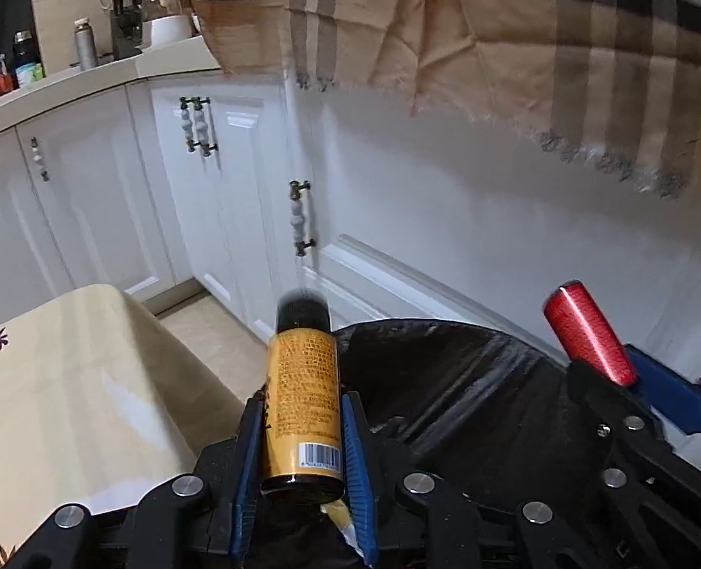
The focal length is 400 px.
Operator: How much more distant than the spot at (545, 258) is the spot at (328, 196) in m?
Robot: around 0.191 m
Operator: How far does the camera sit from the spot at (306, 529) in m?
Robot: around 0.253 m
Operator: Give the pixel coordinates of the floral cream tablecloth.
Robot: (53, 395)
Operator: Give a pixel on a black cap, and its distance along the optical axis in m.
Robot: (304, 314), 0.132 m
